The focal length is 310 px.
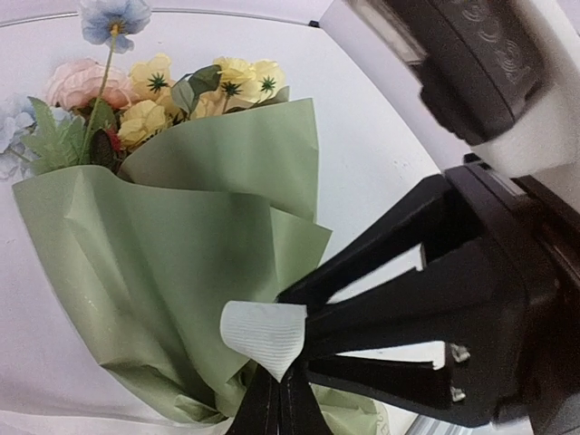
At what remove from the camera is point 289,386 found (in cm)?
7.4

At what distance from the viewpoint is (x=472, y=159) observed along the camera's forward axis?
0.105m

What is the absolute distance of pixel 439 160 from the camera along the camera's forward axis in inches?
24.26

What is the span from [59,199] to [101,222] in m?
0.035

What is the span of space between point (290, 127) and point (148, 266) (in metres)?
0.140

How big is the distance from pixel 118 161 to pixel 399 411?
375 millimetres

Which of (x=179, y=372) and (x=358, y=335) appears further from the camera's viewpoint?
(x=179, y=372)

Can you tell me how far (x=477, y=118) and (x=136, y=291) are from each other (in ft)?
0.643

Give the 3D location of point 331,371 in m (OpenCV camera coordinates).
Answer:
(0.016, 0.052, 0.092)

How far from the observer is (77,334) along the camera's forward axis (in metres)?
0.183

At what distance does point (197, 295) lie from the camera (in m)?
0.137

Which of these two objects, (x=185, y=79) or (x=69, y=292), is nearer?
(x=69, y=292)

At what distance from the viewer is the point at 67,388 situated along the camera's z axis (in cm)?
16.0

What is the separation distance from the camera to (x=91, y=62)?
0.235 meters

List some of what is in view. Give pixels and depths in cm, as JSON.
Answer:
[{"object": "bouquet", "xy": [181, 254], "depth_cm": 13.5}, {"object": "ribbon", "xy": [263, 335], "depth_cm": 8.6}]

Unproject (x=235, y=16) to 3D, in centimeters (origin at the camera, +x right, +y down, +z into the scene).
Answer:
(-9.4, -39.1, 53.0)

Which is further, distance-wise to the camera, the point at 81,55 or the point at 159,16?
the point at 159,16

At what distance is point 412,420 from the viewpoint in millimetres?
279
